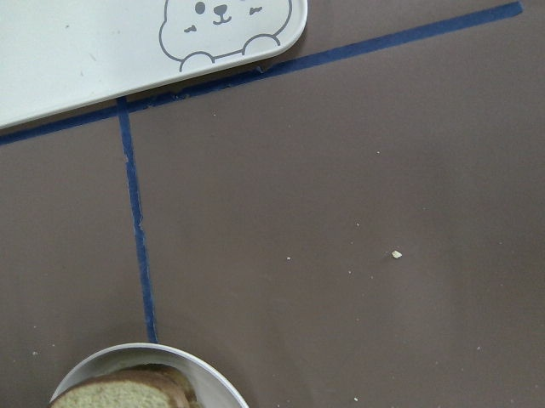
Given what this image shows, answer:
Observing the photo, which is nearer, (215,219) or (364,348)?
(364,348)

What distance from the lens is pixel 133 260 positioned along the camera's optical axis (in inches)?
13.54

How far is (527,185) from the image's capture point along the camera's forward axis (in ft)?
0.91

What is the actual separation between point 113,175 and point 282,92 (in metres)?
0.17

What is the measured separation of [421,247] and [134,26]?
30.5cm

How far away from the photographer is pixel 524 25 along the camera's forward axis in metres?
0.28

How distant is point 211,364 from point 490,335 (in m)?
0.21

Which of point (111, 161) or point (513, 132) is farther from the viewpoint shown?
point (111, 161)

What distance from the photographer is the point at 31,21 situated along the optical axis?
1.222ft

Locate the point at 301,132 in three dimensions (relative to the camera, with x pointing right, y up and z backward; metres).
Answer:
(0.023, 0.056, -0.314)

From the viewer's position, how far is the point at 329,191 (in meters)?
0.31

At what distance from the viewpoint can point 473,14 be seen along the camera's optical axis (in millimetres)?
288

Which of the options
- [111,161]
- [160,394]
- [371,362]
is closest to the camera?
[160,394]

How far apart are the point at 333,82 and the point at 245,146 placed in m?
0.09

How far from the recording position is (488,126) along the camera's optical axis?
0.28 m

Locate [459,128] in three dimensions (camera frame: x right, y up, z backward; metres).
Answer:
(0.136, 0.054, -0.289)

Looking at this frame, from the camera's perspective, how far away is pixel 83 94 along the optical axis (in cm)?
35.6

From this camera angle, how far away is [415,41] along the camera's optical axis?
0.30m

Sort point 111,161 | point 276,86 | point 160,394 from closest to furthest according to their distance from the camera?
1. point 160,394
2. point 276,86
3. point 111,161

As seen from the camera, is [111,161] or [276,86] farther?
[111,161]

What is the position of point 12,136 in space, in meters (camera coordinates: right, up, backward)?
(-0.250, 0.064, -0.375)

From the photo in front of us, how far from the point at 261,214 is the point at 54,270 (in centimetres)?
20.3

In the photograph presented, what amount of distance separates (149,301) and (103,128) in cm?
15.9
